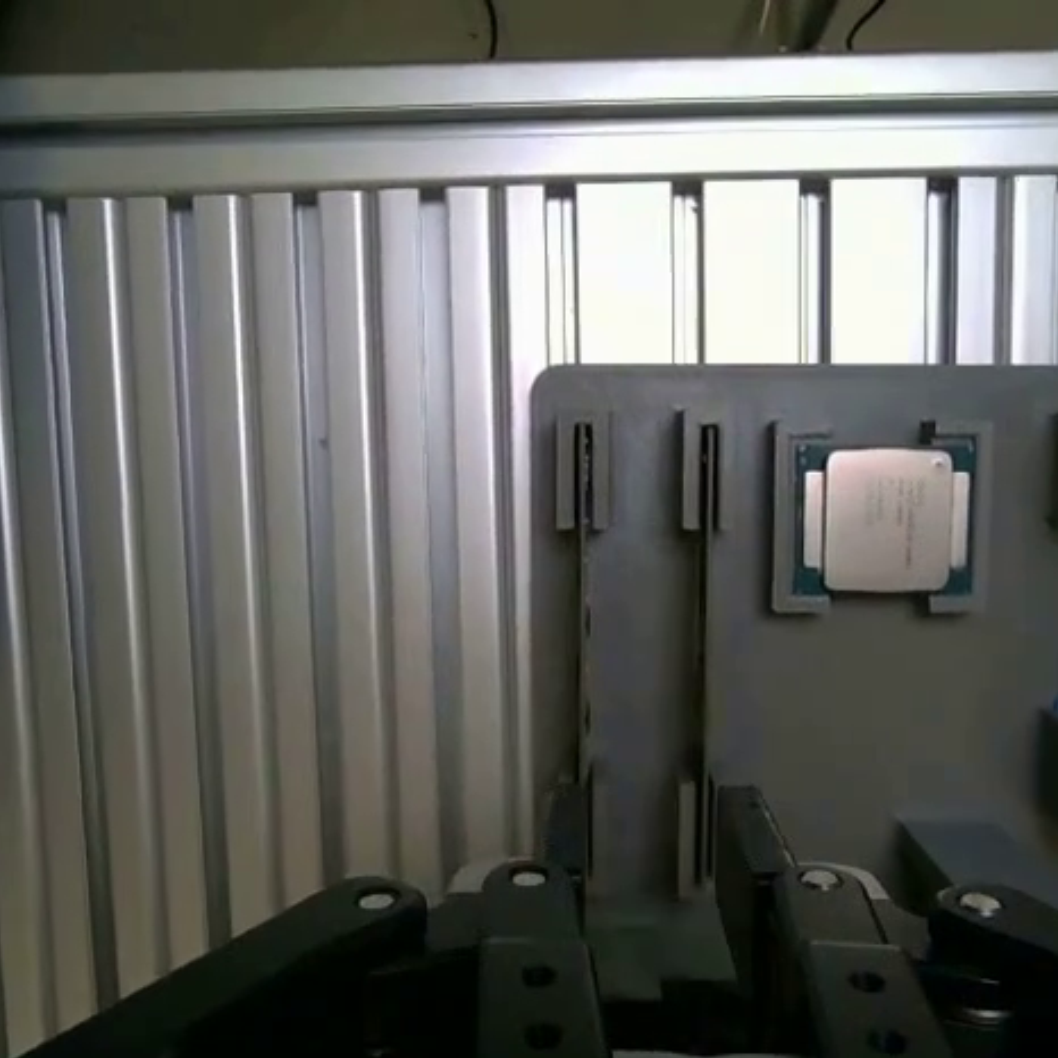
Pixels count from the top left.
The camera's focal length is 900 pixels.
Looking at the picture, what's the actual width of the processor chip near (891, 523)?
0.04 m
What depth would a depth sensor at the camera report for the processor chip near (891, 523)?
0.26 m
